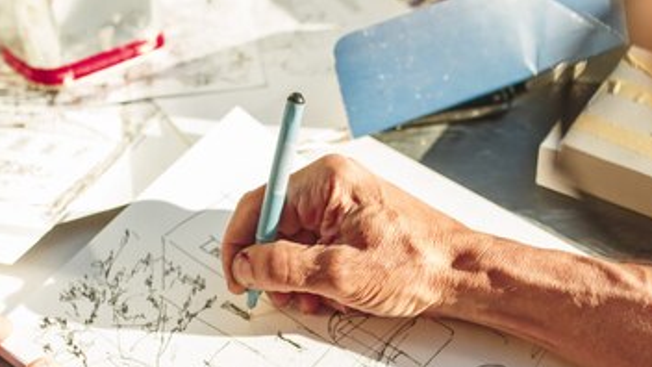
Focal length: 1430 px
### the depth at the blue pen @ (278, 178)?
~83.0 cm

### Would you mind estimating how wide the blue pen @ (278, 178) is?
~1.1 cm

